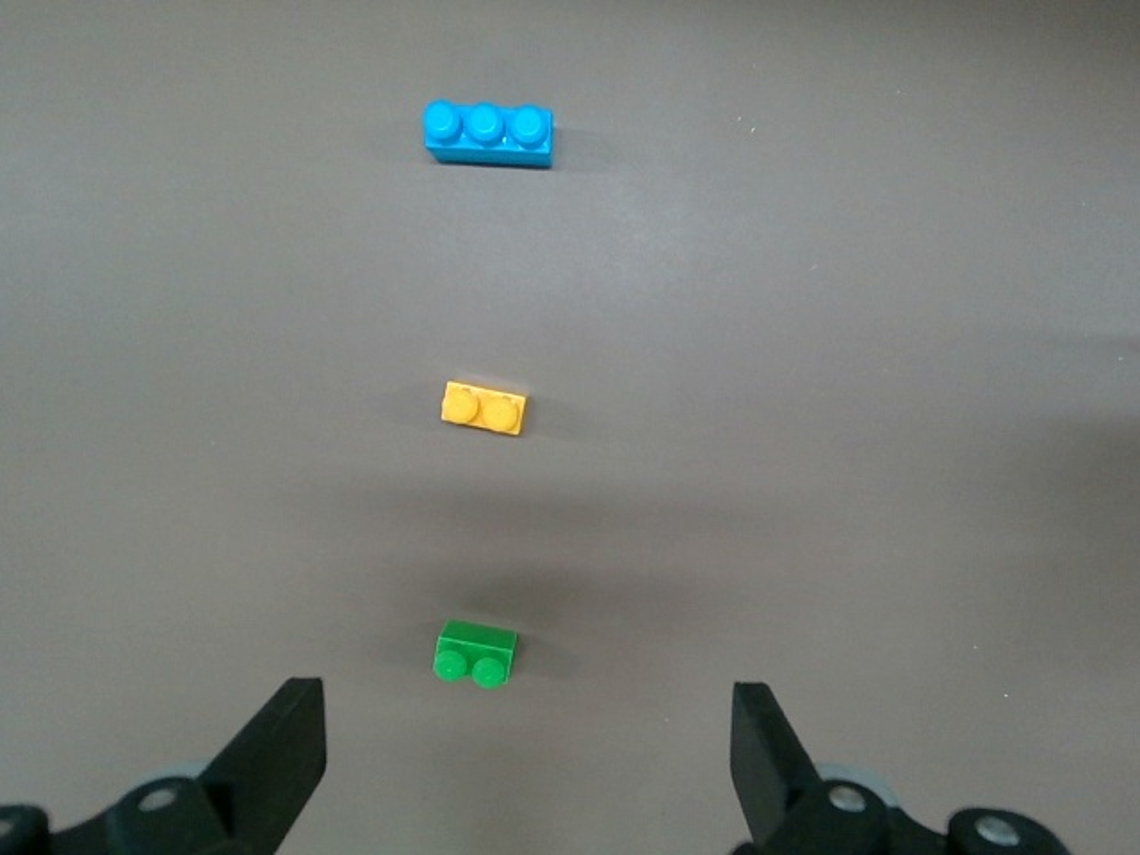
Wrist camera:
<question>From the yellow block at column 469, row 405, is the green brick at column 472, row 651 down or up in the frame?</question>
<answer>Down</answer>
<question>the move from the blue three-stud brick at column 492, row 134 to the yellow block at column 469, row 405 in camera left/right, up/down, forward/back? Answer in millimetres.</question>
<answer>20 millimetres to the left, 200 millimetres down and 22 millimetres forward</answer>
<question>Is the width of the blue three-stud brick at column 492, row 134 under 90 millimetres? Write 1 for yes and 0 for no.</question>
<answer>1</answer>
